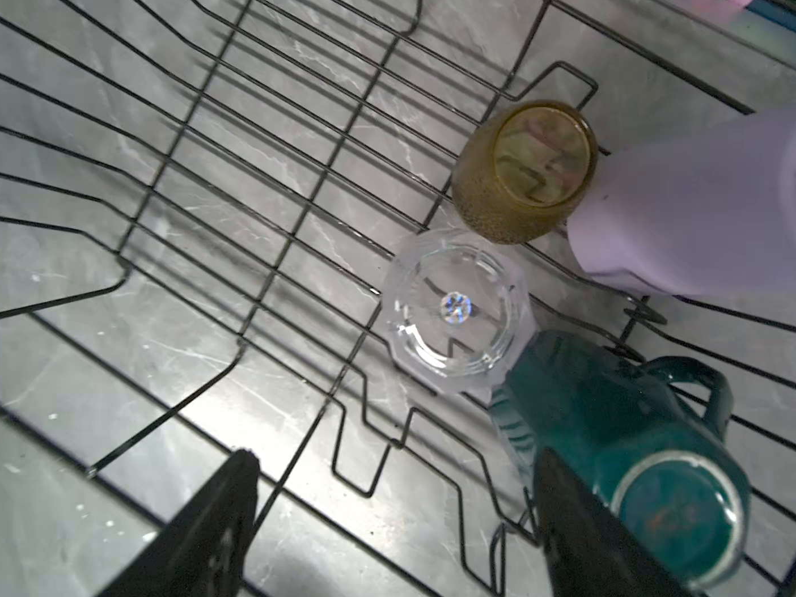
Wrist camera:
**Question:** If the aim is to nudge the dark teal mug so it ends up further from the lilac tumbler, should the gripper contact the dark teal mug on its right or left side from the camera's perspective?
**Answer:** right

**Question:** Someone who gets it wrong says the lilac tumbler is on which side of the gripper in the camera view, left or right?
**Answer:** left

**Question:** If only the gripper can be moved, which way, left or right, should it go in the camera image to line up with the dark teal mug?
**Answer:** right

